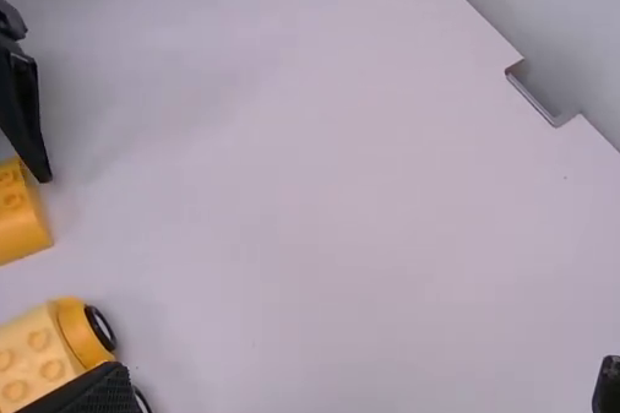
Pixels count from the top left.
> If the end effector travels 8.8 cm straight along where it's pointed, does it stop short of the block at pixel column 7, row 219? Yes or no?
Yes
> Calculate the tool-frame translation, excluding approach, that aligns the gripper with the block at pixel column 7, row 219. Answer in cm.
19.6 left / 4.7 down
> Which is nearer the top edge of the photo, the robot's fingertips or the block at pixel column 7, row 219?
The block at pixel column 7, row 219
